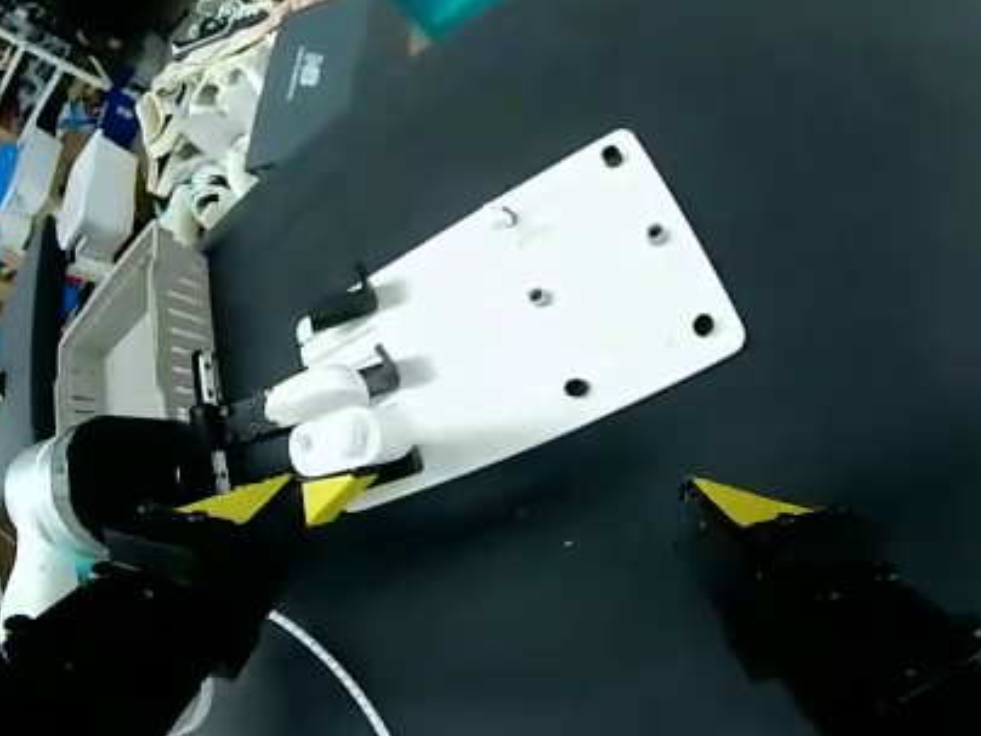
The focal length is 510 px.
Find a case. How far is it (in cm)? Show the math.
Location: (331, 419)
Opposite edges: (342, 408), (357, 470)
Span in pixels = √((357 - 342)² + (470 - 408)²) = 64 px
Physical span ≈ 2.5 cm
Distance from the camera = focal length · physical span / span in pixels = 510 · 2.5 / 64 = 19.9 cm
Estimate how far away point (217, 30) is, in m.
0.933
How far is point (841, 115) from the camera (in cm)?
25.8
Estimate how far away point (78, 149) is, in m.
1.960
